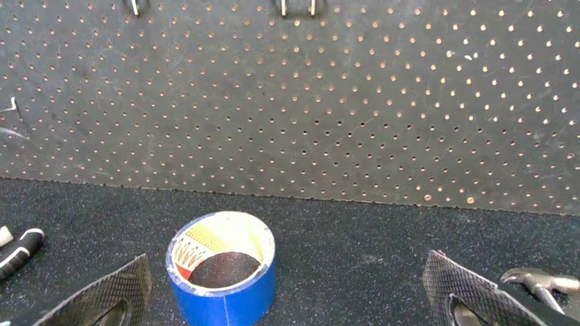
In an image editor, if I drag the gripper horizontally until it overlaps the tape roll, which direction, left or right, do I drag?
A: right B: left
B: left
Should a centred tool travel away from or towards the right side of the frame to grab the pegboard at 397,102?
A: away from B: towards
B: towards
